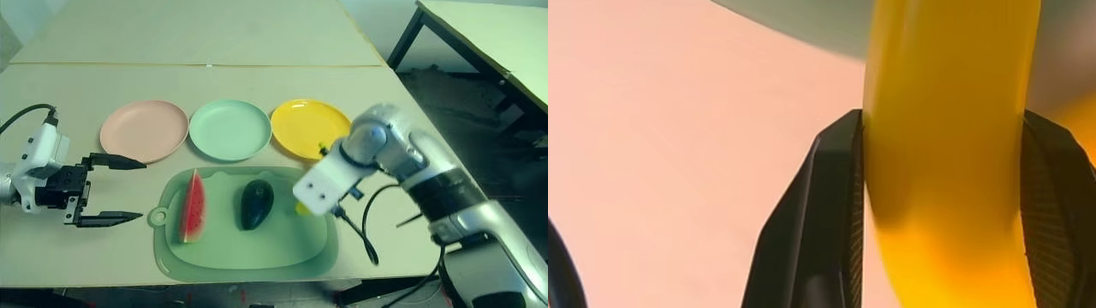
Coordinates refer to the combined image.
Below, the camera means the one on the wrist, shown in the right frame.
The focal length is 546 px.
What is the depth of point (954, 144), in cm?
10.9
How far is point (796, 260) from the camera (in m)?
0.081
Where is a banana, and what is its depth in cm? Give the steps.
Location: (951, 80)
Opposite edges: (864, 97), (1026, 96)
Span in pixels = √((1026 − 864)² + (97 − 96)²) = 162 px
Real span ≈ 3.4 cm
Depth = focal length × real span ÷ span in pixels = 546 × 3.4 ÷ 162 = 11.5 cm
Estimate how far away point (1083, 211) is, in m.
0.092
